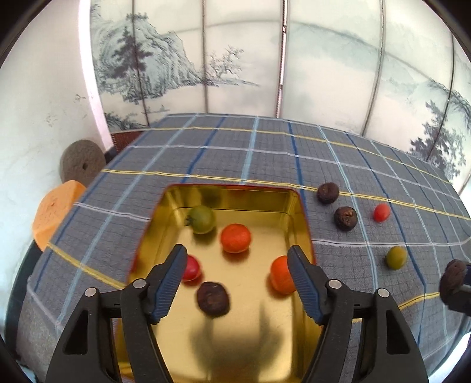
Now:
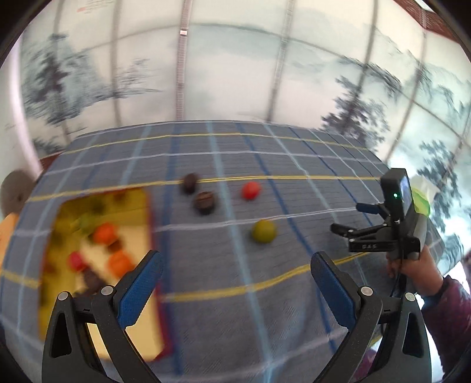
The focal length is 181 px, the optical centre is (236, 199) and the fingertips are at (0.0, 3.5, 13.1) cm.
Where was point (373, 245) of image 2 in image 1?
out of view
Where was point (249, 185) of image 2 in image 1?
[382, 207]
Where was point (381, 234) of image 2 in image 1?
out of view
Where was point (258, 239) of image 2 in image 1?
[390, 265]
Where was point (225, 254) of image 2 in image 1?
[365, 277]
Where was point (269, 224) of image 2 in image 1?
[402, 251]
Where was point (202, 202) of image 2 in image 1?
[347, 218]
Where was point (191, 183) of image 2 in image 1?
[335, 194]
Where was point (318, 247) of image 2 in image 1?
[427, 279]
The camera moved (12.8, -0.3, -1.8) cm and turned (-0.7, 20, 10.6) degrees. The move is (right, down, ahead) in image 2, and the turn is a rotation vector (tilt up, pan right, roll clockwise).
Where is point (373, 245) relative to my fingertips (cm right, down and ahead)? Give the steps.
In image 1: out of view, so can't triangulate
Depth by eye ≈ 19.9 cm
Right of the camera ≈ 19.7 cm
Down from the camera ≈ 6.6 cm
From the fingertips = (right, down, depth) − fingertips = (19.7, 6.6, 19.9) − (0.0, 3.5, 13.1) = (19.7, 3.1, 6.8) cm
Between the fingers? no
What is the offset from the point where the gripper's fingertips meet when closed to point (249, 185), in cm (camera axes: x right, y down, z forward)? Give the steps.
In image 1: (382, 207)
Lens distortion: too large to triangulate
Depth by eye ≈ 32.0 cm
Right of the camera ≈ 2.4 cm
Down from the camera ≈ -2.6 cm
From the fingertips = (right, down, depth) − fingertips = (2.4, -2.6, 32.0) − (0.0, 3.5, 13.1) = (2.4, -6.1, 18.9) cm
Between the fingers? no
